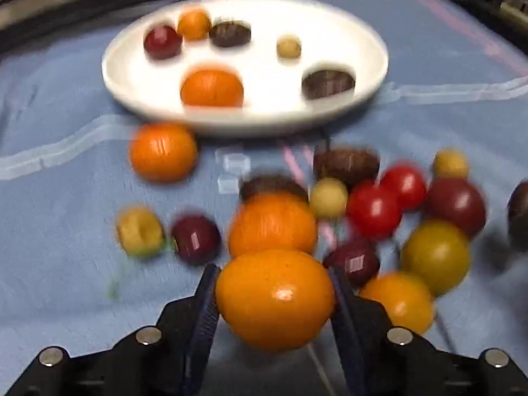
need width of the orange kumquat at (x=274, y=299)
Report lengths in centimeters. 3.7 centimetres
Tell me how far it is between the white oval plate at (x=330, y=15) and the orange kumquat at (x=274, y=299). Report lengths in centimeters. 33.0 centimetres
